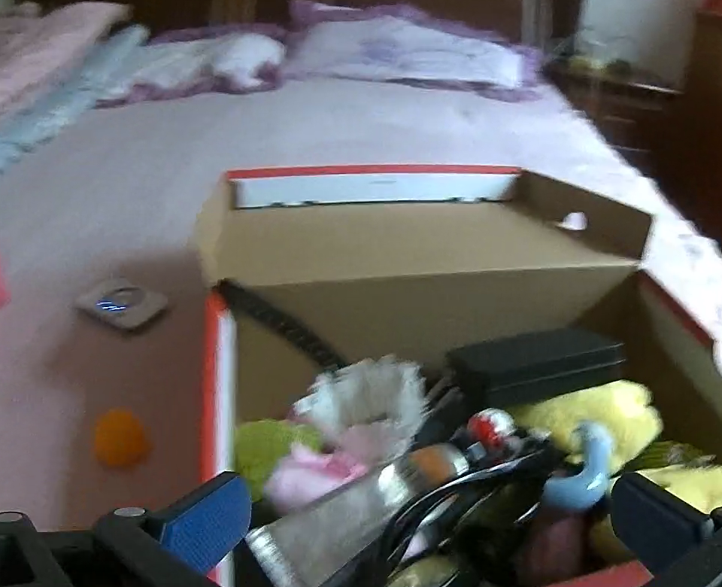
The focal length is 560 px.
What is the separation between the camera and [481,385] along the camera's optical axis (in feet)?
1.009

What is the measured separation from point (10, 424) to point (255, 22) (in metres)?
1.627

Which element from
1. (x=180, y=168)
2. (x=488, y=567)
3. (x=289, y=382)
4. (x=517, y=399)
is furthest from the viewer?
(x=180, y=168)

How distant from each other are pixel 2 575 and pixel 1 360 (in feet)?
1.656

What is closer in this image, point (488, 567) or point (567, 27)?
point (488, 567)

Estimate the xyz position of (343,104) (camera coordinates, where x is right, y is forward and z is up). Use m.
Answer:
(-0.049, 1.257, 0.437)

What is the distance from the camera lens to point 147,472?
37.5cm

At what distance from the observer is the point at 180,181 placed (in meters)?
0.855

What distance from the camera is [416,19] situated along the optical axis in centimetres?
163.4

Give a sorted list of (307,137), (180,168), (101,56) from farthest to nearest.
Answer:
(101,56) > (307,137) > (180,168)

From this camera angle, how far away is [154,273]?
2.007 feet

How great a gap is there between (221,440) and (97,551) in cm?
19.1

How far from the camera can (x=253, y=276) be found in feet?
1.259

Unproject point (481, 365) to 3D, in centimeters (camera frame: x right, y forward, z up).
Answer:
(6.9, 31.5, -4.1)

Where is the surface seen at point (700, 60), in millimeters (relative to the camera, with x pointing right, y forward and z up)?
(1218, 1681, 904)

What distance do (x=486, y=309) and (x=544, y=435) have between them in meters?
0.140

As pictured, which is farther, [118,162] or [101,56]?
[101,56]

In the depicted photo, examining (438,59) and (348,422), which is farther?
(438,59)

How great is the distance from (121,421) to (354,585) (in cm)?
24.6

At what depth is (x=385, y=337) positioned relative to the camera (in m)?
0.398

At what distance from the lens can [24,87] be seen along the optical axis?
1.119 m

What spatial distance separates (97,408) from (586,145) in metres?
1.040

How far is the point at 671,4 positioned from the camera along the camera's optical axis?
1.683 m
